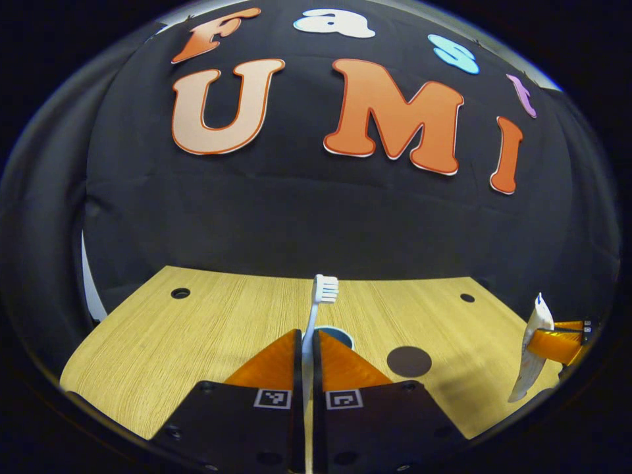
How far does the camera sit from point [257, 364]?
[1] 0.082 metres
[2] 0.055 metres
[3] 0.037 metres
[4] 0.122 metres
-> [1]
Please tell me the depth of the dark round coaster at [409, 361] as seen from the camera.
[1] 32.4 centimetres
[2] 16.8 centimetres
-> [1]
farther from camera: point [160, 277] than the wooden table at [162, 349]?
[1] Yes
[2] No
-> [1]
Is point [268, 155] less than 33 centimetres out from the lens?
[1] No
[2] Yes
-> [1]
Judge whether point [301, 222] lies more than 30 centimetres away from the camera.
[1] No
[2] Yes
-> [2]
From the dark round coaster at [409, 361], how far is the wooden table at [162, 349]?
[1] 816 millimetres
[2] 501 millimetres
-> [2]
